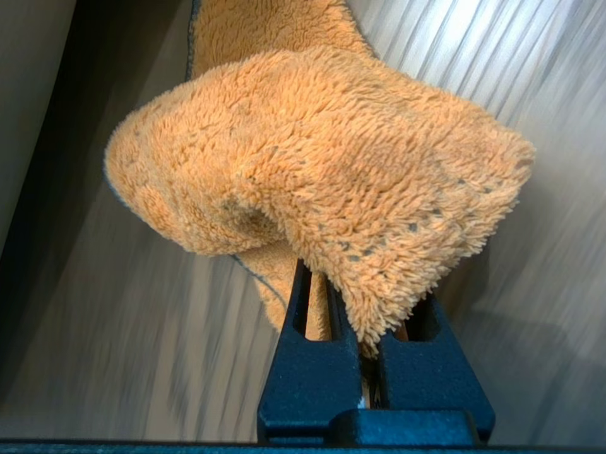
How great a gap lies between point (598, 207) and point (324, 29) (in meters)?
0.098

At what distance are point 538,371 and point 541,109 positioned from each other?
3.20 inches

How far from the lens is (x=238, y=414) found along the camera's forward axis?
0.517 feet

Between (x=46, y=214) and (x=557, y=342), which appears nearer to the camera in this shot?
(x=557, y=342)

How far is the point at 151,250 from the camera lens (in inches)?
7.08

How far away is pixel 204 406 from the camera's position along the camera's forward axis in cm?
16.8

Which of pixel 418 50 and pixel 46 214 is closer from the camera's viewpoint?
pixel 418 50

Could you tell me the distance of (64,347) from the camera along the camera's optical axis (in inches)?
9.01

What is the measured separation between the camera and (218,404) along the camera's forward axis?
0.535ft

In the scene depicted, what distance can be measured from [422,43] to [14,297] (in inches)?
10.83

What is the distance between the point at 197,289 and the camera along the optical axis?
0.165m

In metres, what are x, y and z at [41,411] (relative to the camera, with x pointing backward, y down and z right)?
(-0.252, 0.113, -0.159)

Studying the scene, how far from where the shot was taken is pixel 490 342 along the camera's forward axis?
0.420 ft

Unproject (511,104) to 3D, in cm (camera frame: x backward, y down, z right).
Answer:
(-11.9, -3.7, 6.3)

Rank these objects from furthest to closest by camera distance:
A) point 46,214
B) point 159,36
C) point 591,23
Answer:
point 46,214 → point 159,36 → point 591,23

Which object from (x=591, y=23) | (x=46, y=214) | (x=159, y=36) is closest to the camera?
(x=591, y=23)

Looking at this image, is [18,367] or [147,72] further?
[18,367]

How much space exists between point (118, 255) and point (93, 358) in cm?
6.3

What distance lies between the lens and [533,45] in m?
0.118

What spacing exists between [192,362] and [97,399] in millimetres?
83

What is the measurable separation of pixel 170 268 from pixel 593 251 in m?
0.154

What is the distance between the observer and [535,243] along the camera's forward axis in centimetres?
12.0

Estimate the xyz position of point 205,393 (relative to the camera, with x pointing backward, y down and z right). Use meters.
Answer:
(-0.167, 0.068, -0.040)
